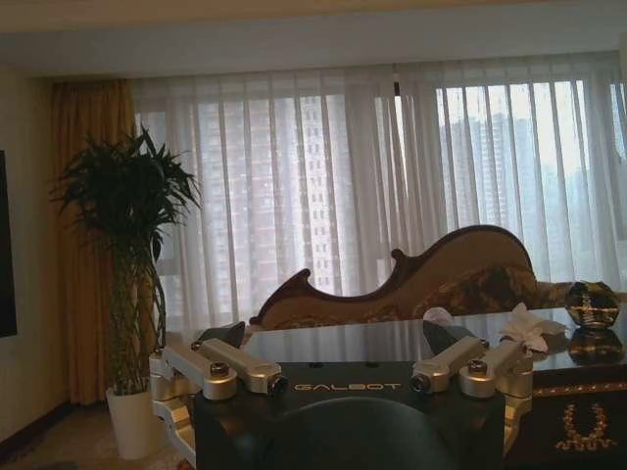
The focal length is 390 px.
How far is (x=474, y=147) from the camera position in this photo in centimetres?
293.5

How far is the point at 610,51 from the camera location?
9.791 feet

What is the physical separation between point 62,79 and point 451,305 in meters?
2.859

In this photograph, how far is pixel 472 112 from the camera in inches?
115.82

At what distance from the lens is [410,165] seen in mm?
2917

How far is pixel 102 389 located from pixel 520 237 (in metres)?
3.185

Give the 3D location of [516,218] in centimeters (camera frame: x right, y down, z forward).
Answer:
(153.9, -16.4, 292.3)

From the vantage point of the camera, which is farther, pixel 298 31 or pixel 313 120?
pixel 313 120

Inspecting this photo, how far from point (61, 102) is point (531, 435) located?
318.7 cm

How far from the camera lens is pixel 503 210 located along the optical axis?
2.924 metres

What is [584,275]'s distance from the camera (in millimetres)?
2789

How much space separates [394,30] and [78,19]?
1.678 metres

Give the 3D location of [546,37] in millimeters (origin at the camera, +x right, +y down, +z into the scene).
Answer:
(1484, -1300, 2449)

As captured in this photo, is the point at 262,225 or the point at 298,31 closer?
the point at 298,31

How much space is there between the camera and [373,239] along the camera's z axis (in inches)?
112.91

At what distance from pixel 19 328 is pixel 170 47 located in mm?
1884

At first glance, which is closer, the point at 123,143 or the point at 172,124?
the point at 123,143

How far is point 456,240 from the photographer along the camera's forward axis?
7.476 feet

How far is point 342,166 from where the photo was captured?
112.96 inches

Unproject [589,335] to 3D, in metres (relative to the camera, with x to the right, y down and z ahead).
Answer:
(0.552, 0.191, 0.769)

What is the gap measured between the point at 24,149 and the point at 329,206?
200.3 centimetres
